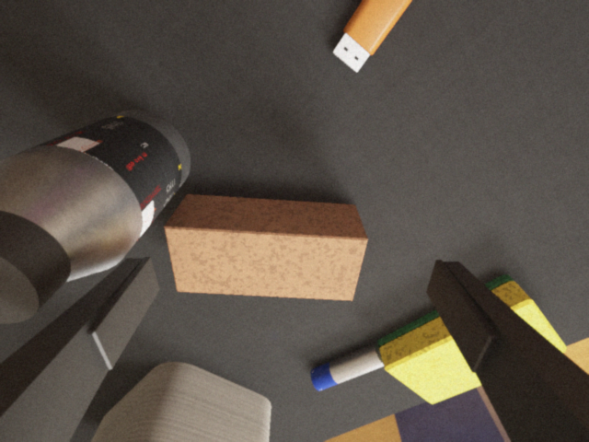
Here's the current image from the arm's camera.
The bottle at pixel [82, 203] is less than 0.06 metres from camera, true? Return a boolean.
False
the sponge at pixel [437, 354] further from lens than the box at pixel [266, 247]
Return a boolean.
True
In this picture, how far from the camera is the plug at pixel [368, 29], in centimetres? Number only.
12.3
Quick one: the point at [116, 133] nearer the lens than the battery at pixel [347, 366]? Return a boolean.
True
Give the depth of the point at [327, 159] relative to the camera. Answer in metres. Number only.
0.161
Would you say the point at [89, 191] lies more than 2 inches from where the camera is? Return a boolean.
True
